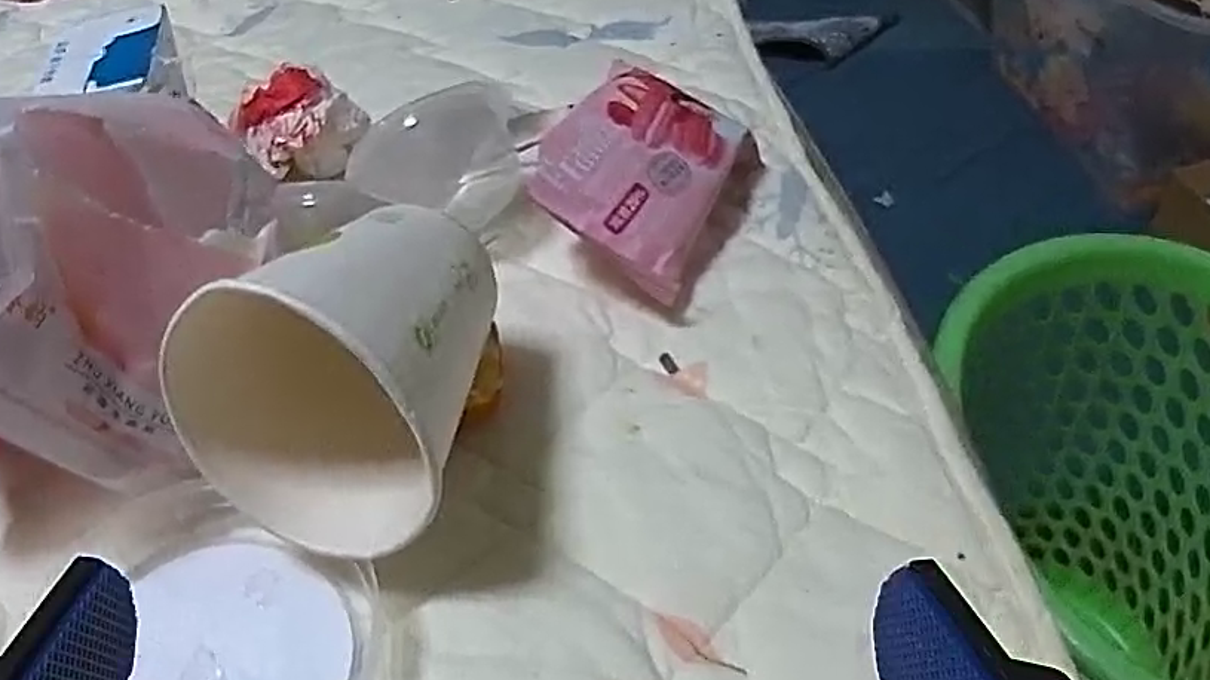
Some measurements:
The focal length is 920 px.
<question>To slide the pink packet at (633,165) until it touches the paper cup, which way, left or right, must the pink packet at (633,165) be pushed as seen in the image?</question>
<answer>Left</answer>
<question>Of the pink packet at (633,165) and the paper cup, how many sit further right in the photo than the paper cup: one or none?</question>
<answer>One</answer>
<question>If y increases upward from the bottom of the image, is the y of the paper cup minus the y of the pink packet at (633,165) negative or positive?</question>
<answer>Negative</answer>
